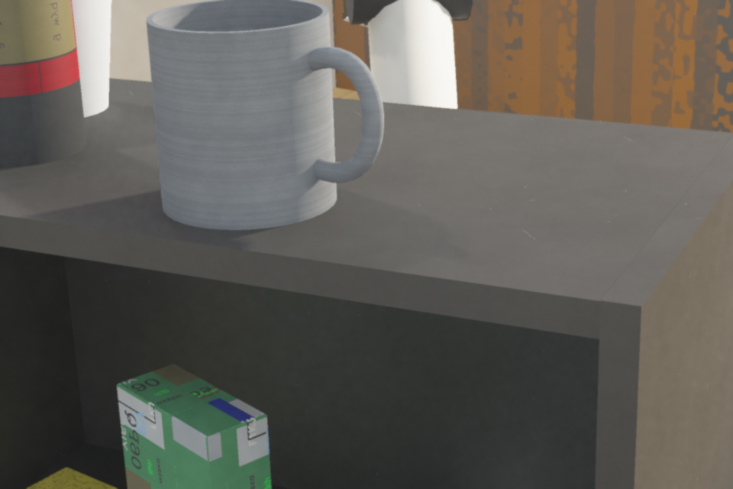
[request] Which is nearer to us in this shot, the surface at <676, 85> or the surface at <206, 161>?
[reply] surface at <206, 161>
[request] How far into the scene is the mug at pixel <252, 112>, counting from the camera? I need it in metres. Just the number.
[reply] 0.640
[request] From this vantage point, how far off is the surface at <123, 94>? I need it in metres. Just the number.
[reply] 0.919
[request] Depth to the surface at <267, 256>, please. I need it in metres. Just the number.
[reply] 0.628
